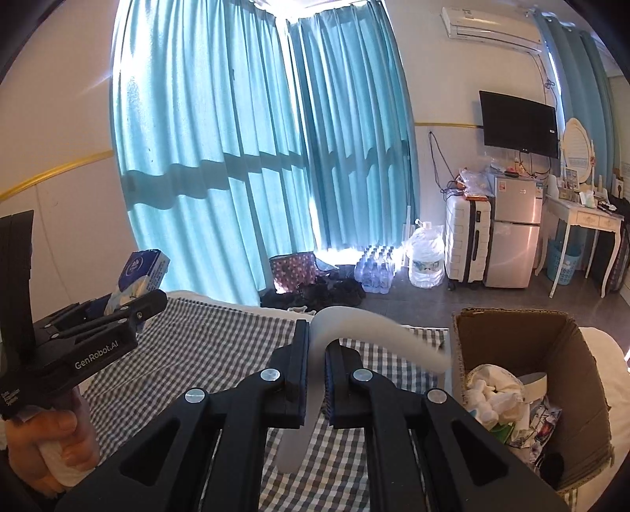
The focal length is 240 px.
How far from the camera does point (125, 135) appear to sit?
644 mm

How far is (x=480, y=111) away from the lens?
122.0cm

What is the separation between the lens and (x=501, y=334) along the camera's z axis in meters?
0.277

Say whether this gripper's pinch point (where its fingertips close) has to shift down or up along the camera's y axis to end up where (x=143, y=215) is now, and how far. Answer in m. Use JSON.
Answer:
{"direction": "up", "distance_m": 0.242}

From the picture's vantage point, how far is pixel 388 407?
0.203 feet

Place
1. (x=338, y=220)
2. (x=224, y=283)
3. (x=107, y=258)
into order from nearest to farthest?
(x=107, y=258)
(x=224, y=283)
(x=338, y=220)

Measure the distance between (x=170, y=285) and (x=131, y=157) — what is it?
0.592m

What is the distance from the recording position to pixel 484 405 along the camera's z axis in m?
0.180

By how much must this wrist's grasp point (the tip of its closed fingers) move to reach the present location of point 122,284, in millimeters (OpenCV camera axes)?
(-166, -20, 30)

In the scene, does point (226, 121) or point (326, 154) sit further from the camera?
point (326, 154)

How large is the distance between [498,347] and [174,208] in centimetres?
116.3

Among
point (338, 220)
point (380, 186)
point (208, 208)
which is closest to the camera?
point (208, 208)

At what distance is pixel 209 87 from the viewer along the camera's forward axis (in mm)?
936

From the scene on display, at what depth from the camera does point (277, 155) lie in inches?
64.20

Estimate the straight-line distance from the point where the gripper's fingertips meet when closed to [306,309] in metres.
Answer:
1.385

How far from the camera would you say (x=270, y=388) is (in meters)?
0.073

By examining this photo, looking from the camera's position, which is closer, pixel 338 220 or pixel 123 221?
pixel 123 221

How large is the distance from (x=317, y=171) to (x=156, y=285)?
6.670 feet

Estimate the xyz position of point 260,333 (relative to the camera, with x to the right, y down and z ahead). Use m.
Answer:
(-0.126, 0.160, 0.541)

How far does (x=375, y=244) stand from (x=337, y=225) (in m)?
0.391

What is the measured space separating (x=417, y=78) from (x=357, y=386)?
2.056 meters

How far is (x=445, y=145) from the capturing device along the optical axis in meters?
1.485

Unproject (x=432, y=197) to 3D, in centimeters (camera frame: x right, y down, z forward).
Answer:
(92.8, -53.0, 170.9)

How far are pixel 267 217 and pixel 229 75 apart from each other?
1.021 metres

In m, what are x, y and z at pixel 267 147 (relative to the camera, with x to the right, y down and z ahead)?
(-0.329, -0.815, 1.531)

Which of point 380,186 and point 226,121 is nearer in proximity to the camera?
point 226,121

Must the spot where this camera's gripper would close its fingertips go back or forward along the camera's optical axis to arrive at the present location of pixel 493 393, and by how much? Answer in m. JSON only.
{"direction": "forward", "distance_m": 0.071}
